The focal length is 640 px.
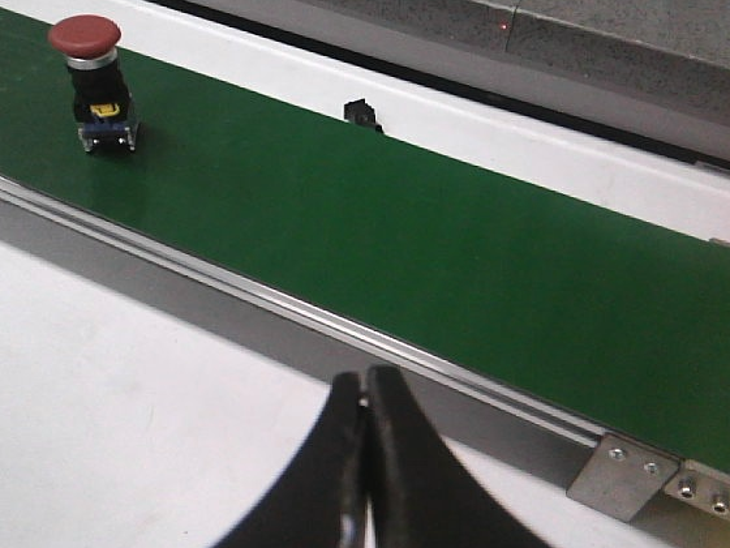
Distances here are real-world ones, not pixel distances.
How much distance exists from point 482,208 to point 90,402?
0.820 feet

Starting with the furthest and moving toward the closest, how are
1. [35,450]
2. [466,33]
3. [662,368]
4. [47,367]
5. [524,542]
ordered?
[466,33]
[47,367]
[35,450]
[662,368]
[524,542]

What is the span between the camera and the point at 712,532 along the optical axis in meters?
0.337

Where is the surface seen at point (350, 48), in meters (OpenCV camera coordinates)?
(-0.014, -0.212, 0.599)

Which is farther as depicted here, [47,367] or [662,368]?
[47,367]

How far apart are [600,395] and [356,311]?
0.122 metres

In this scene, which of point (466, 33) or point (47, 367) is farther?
point (466, 33)

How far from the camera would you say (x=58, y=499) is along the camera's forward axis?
0.327 m

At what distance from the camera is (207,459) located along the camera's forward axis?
34.5 cm

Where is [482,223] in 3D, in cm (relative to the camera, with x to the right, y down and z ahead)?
(6.9, -2.9, 37.5)

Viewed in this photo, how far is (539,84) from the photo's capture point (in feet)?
1.771

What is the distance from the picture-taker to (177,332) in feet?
1.295

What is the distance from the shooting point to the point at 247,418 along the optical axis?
1.184ft

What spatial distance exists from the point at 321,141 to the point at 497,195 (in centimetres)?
11.9

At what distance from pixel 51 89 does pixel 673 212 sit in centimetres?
45.9

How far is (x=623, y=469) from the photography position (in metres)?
0.304

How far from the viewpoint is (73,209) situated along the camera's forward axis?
365 millimetres

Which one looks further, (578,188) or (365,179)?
(578,188)

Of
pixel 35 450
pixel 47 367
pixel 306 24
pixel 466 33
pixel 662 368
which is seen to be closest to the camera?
pixel 662 368

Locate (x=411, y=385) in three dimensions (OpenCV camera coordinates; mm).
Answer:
(25, 60, 352)

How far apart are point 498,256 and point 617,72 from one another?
23.1cm

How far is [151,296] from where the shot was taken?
41.0cm

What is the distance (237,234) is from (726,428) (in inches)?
10.19
